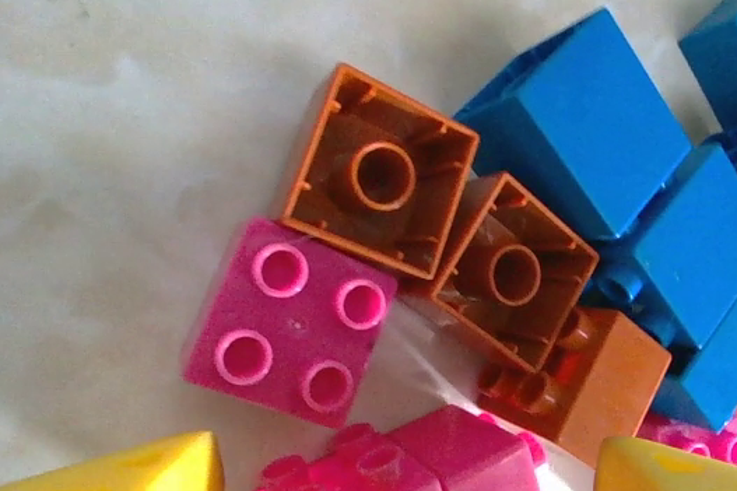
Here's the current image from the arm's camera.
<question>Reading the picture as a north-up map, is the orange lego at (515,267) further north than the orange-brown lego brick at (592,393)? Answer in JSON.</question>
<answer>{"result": "yes"}</answer>
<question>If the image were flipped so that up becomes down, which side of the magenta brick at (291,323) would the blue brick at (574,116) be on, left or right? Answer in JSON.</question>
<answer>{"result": "right"}</answer>
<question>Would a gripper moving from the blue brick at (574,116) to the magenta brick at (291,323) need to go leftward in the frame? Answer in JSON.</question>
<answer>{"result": "yes"}</answer>
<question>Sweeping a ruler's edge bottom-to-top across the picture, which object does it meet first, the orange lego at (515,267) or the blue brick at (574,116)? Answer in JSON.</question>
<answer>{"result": "the orange lego"}</answer>
